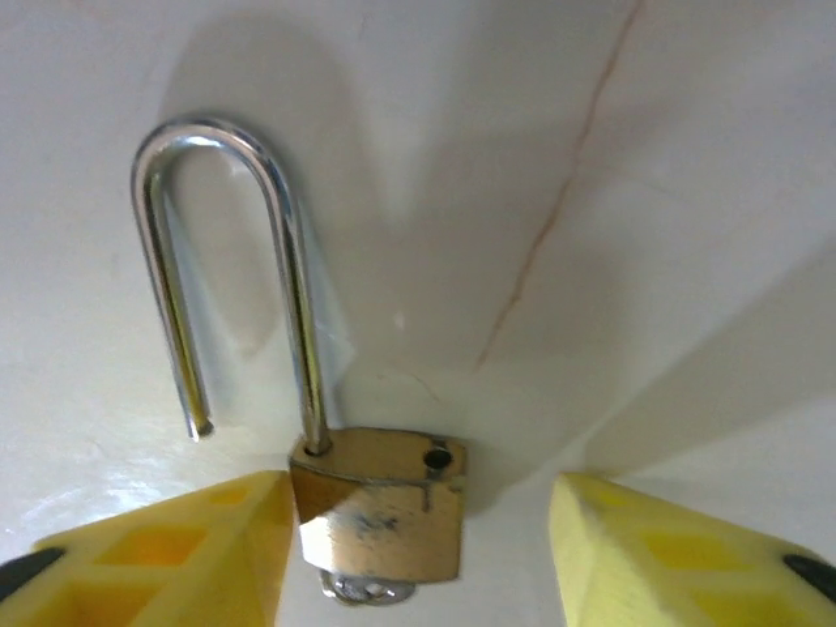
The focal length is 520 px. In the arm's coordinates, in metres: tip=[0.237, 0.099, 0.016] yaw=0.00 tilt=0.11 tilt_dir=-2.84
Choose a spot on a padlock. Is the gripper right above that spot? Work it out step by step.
Padlock: pixel (379, 493)
Where the gripper would land: (422, 497)
Error right in the picture ≈ -0.006 m
Error up in the picture ≈ 0.011 m
Picture right, in the arm's axes = (cos(yaw), sin(yaw)) = (cos(0.00), sin(0.00)) = (1.000, 0.000)
Picture up, in the arm's axes = (-sin(yaw), cos(yaw)) = (0.000, 1.000)
Move = error right · picture right + error up · picture up = -0.006 · (1.000, 0.000) + 0.011 · (0.000, 1.000) = (-0.006, 0.011) m
Target = tip + move = (0.237, 0.099) + (-0.006, 0.011) = (0.231, 0.110) m
Length of the move = √((-0.006)² + 0.011²) = 0.013 m
Lined up (within 0.02 m)? 0.013 < 0.02, so yes
